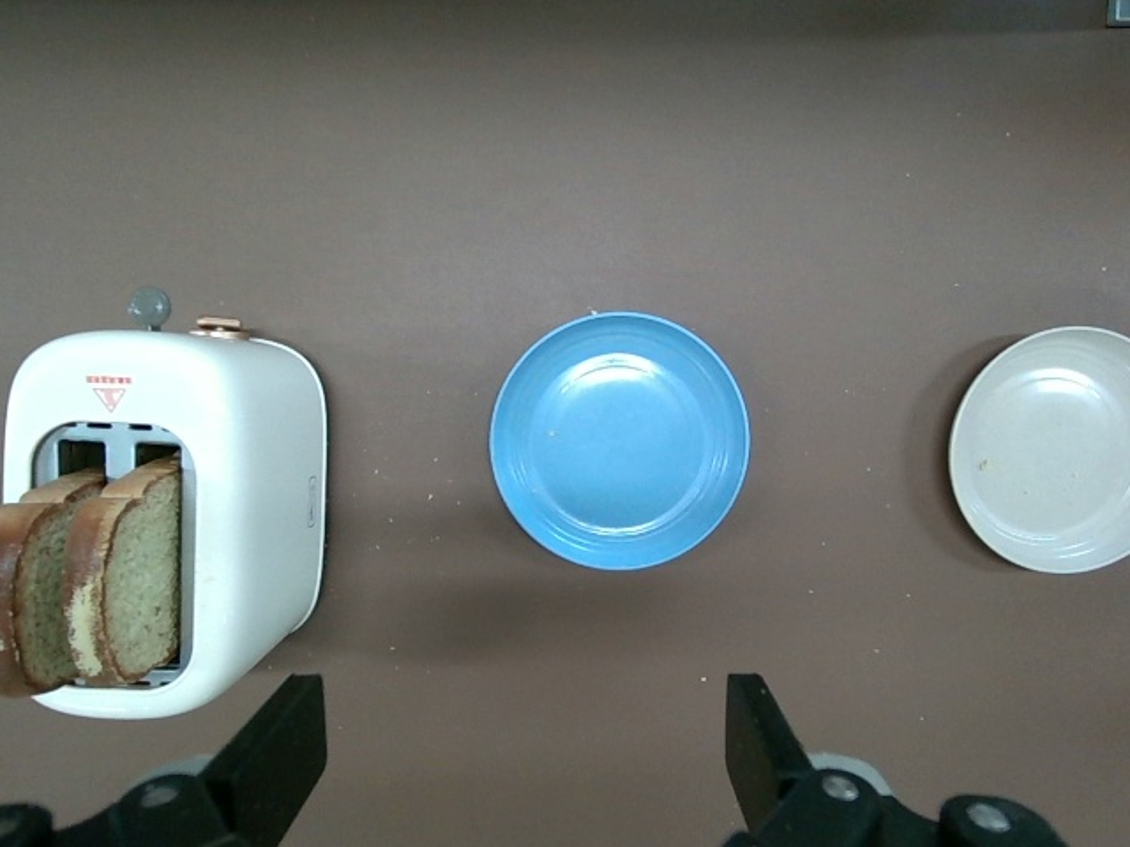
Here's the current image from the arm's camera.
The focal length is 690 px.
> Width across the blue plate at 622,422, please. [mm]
198 mm
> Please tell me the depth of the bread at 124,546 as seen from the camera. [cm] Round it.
33 cm
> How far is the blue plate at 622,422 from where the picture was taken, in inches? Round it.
21 in
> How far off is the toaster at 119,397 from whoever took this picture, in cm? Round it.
37 cm
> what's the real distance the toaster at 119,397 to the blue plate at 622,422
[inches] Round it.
13 in
